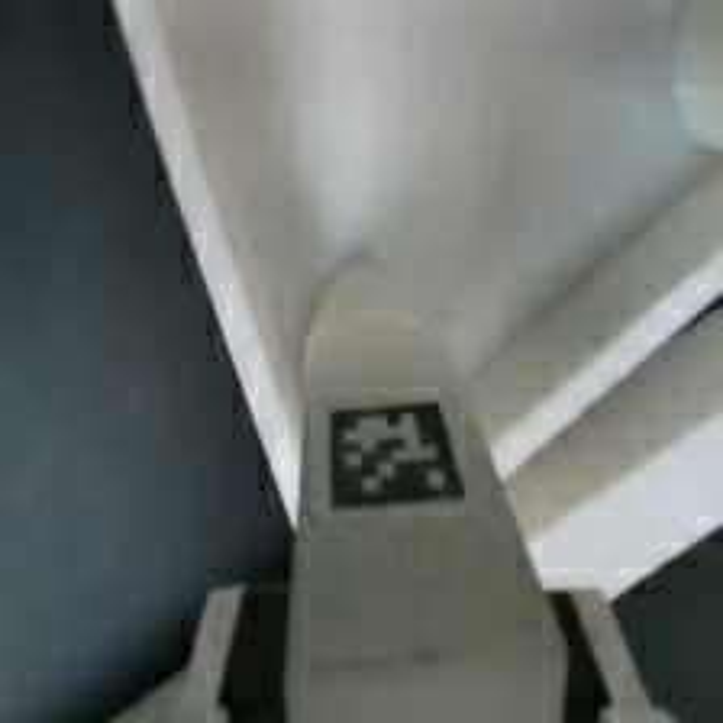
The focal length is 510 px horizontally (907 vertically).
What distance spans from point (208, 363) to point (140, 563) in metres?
0.043

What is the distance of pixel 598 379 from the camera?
0.132 metres

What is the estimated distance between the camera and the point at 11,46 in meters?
0.127

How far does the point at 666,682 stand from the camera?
19.0cm

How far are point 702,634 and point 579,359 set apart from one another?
10.4 centimetres

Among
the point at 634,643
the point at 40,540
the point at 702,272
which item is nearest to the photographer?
the point at 702,272

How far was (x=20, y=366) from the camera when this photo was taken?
14.1 centimetres

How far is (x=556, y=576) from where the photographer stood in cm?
13.8

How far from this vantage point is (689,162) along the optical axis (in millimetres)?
151

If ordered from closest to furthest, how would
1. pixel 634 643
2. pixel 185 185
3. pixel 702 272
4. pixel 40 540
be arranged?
pixel 185 185 < pixel 702 272 < pixel 40 540 < pixel 634 643

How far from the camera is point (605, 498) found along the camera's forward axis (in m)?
0.136

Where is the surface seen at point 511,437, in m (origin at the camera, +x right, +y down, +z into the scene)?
(0.037, 0.012, 0.131)

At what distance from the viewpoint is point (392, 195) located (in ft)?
0.468

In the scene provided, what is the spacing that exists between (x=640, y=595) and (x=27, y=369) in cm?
20.0

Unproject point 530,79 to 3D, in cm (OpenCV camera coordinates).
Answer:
(4.5, -4.3, 14.2)

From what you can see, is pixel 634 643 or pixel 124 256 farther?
pixel 634 643

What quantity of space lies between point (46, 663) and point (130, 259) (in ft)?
0.260

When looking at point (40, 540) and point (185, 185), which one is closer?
point (185, 185)

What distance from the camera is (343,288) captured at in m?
0.137

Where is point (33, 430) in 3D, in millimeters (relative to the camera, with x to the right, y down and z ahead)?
(-94, 12, 145)

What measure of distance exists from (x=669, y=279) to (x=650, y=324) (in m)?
0.010

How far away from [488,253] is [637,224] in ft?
0.149

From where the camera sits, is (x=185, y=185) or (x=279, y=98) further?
(x=279, y=98)
